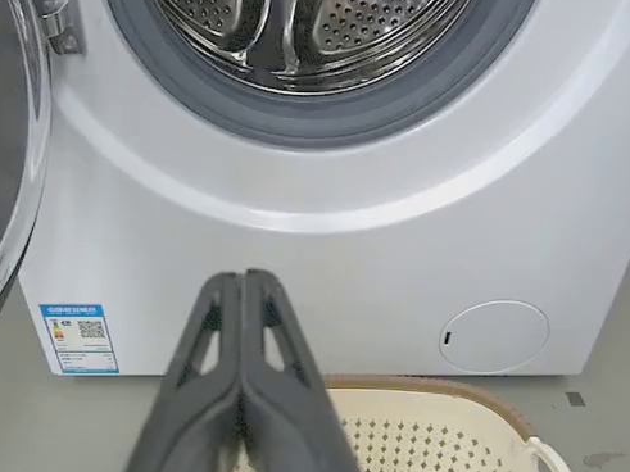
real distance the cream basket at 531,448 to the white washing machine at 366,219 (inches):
9.4
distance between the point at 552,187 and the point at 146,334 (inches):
17.0
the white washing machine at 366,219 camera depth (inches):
23.3
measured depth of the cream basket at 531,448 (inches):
19.6
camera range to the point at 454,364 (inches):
27.8
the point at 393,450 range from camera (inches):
23.2
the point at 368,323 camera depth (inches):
26.2
